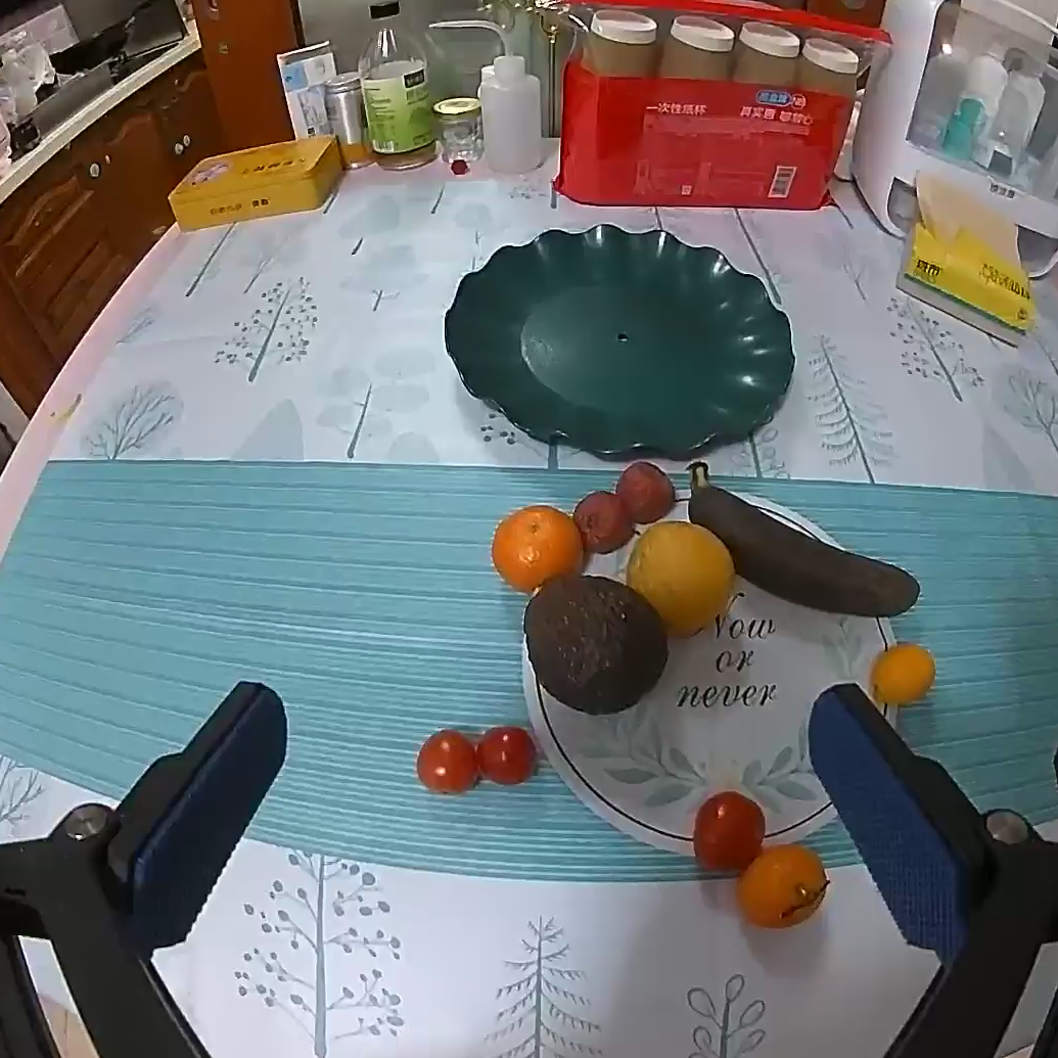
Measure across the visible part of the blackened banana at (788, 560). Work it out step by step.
Actual size: about 3.6 cm
Opposite edges: (771, 593), (804, 532)
Size in the image = sqrt((804 - 771)^2 + (593 - 532)^2) = 69 px
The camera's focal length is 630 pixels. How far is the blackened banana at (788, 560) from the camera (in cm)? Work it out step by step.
Depth = focal length * actual size / size in the image = 630 * 3.6 / 69 = 32.9 cm
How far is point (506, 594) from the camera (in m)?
0.331
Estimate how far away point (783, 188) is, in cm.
53.7
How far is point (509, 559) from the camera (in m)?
0.309
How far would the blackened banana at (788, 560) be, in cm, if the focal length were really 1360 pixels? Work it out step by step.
Depth = focal length * actual size / size in the image = 1360 * 3.6 / 69 = 71.0 cm
